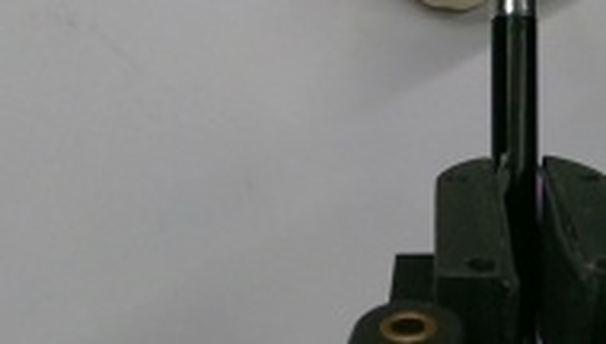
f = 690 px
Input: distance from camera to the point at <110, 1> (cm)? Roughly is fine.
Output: 33 centimeters
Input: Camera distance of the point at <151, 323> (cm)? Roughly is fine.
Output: 23 centimeters
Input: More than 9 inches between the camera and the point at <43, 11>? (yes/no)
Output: yes
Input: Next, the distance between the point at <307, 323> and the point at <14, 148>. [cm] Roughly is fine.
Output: 13 centimeters
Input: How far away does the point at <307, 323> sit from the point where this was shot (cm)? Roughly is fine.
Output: 22 centimeters
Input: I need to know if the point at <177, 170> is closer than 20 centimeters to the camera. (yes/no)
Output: no
